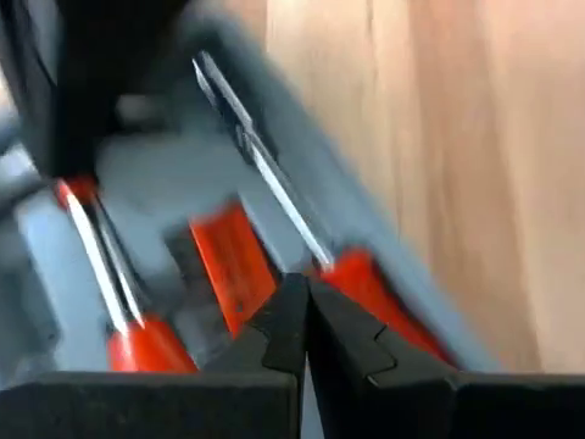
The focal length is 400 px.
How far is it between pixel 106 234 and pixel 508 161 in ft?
0.485

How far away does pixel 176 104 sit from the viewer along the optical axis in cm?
14.7

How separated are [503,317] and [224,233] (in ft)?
0.319

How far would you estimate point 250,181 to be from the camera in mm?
139

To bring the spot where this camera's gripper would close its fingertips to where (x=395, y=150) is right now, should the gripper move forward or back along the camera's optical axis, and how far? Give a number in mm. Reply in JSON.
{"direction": "forward", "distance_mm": 45}

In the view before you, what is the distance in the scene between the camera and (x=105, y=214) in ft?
0.435

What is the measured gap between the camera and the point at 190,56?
0.494 feet

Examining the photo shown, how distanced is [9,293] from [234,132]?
10.0 cm

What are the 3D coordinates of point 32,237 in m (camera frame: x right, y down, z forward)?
(-0.093, 0.006, 0.133)

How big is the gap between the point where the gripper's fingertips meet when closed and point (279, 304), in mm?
26

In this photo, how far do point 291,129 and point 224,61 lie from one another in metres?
0.040

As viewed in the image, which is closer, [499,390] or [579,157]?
[499,390]

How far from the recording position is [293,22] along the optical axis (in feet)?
0.564

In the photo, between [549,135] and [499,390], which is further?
[549,135]

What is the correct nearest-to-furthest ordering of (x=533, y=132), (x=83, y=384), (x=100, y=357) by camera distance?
(x=83, y=384) → (x=100, y=357) → (x=533, y=132)

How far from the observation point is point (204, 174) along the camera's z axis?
0.139 metres

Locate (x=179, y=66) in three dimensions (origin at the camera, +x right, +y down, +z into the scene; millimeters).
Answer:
(-43, -59, 149)

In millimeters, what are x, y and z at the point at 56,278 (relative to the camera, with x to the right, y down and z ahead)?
(-81, 20, 129)

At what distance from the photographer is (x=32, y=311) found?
0.133m

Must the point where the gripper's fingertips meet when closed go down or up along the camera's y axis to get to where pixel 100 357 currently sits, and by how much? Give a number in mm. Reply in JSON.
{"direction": "down", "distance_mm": 25}

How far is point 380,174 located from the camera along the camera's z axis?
152 millimetres

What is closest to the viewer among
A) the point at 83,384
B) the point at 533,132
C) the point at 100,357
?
the point at 83,384

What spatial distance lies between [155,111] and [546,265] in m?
0.150

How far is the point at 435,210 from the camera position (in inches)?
5.78

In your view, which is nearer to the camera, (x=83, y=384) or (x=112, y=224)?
(x=83, y=384)

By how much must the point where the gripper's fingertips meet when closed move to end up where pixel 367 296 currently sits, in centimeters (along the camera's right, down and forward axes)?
(2.0, 0.3, 1.2)
